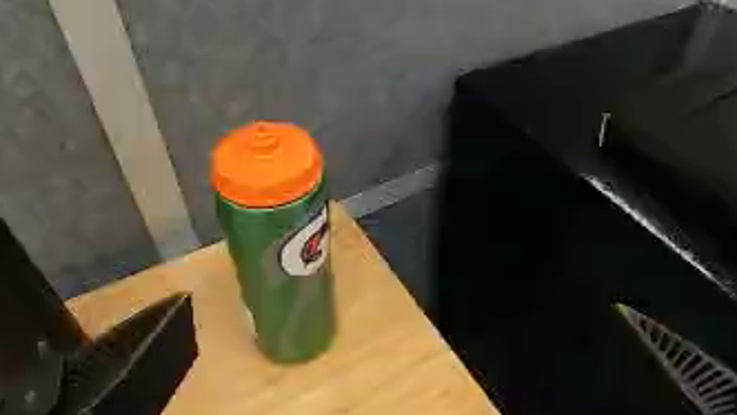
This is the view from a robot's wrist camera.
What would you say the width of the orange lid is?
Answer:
67 millimetres
